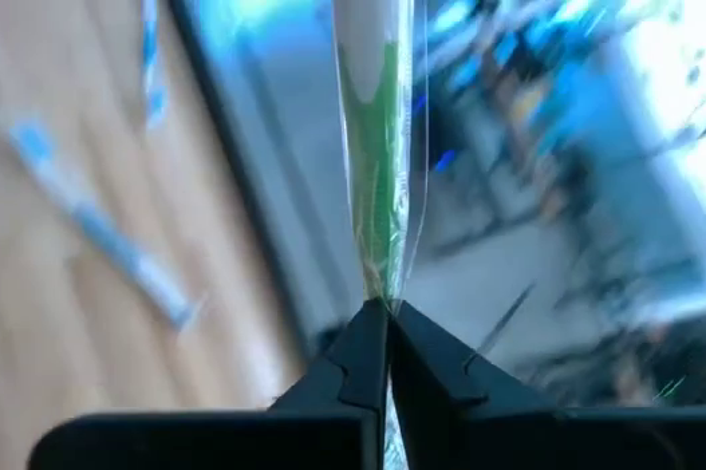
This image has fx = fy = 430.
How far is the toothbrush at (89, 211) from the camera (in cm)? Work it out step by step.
Physical size ≈ 18.7 cm
Endpoints: (15, 127), (188, 324)
Size in pixels = √((188 - 15)² + (324 - 127)²) = 262 px
Distance = focal length × physical size / size in pixels = 430 × 18.7 / 262 = 30.7 cm
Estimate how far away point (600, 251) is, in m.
2.66
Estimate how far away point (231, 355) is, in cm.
37.7
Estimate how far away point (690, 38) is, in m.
2.48
